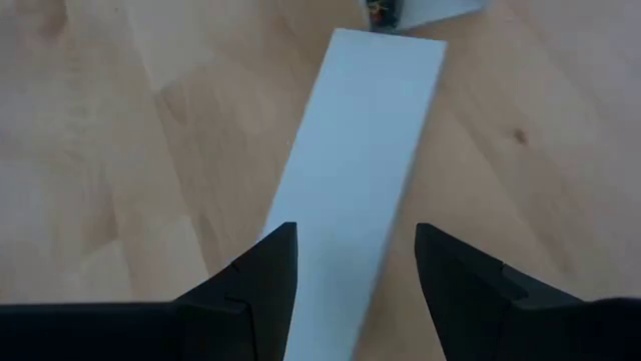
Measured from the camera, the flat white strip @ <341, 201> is 136 mm away.
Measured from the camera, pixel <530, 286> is 65 mm away.
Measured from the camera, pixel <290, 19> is 170 mm away.
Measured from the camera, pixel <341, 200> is 137 mm away.
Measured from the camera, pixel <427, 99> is 137 mm away.
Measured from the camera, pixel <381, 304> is 128 mm away.
